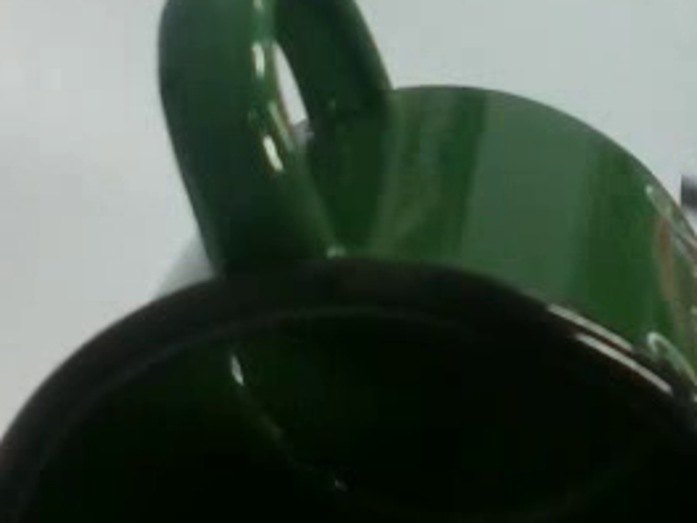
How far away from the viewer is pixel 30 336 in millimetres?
535

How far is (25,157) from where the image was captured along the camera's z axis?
0.574 metres

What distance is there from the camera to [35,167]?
572mm

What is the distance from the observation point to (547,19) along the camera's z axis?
0.664 metres

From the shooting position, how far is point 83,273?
1.813ft

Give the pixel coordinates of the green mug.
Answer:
(384, 482)
